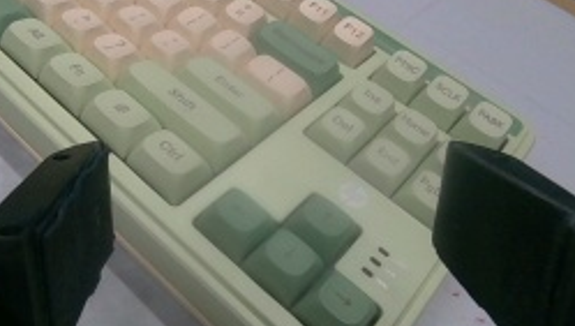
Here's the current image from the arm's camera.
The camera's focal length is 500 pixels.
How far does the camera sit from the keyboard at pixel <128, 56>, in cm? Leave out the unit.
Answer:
17.6
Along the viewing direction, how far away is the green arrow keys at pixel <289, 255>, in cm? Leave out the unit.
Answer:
14.2
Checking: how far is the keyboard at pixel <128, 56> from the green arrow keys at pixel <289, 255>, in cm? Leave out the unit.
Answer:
9.3
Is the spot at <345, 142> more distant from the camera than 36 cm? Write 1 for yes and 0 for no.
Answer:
0
